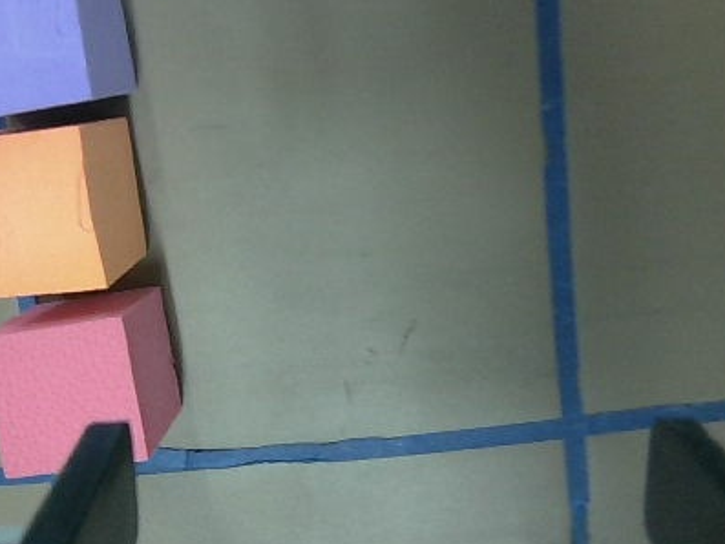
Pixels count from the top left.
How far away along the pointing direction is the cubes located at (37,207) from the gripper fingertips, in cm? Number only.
16.4
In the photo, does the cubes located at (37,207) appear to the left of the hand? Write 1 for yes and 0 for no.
1
